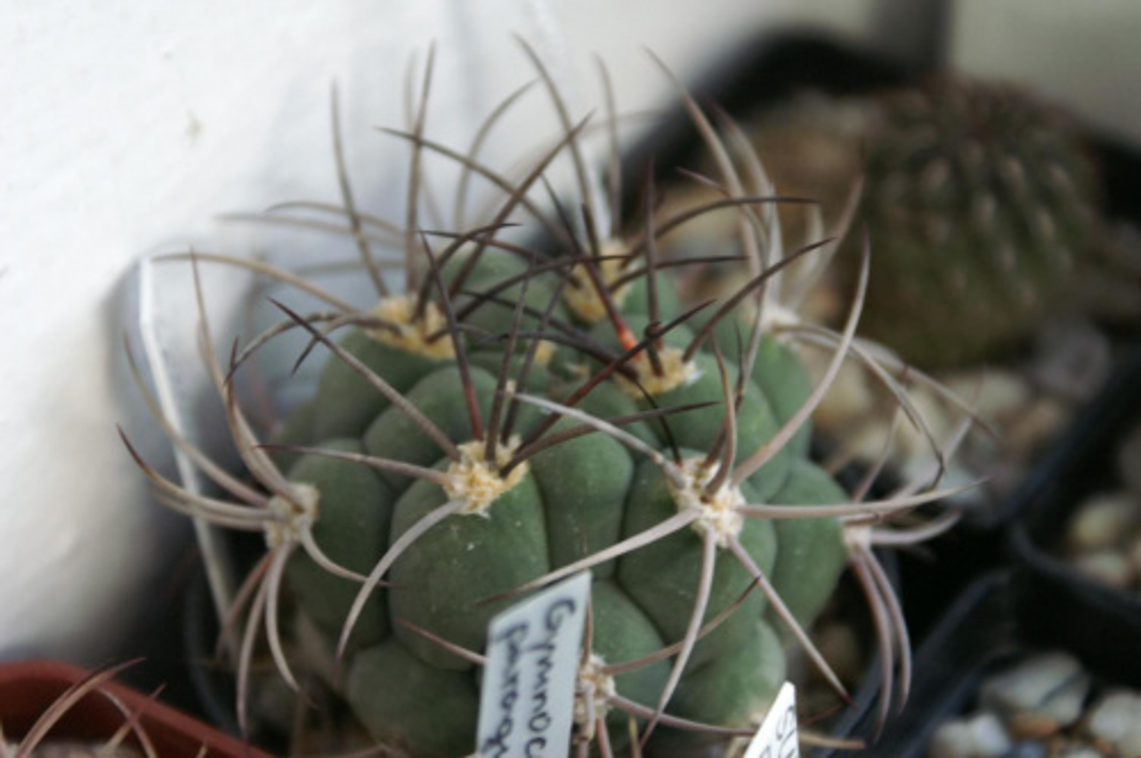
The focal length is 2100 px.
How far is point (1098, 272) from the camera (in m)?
0.415
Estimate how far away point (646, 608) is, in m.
0.283
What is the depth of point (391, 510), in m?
0.289
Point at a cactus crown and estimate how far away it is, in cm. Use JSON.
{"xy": [973, 215], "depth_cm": 38.3}
